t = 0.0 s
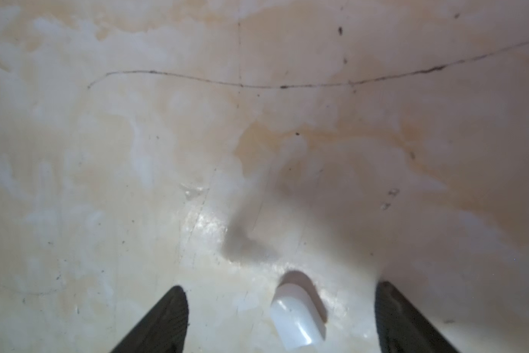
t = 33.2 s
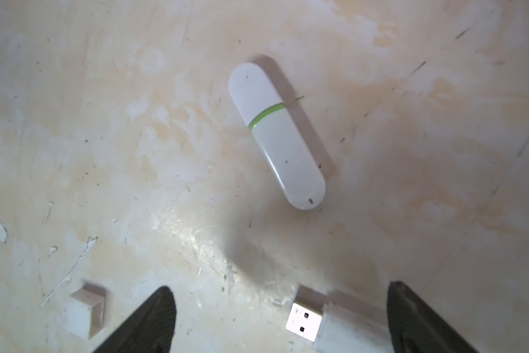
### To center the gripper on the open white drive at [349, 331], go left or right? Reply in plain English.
Right, no doubt.

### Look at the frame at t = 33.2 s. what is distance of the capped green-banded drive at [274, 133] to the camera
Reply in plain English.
Its depth is about 102 millimeters.

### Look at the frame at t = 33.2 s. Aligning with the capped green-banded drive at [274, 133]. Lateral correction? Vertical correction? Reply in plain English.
Translate 3 millimeters to the left and 49 millimeters up.

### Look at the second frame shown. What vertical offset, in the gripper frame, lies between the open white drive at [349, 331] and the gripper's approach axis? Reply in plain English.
Go 17 millimeters down.

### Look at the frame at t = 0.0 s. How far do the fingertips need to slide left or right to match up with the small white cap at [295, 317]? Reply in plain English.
I'd say 6 millimeters to the right.

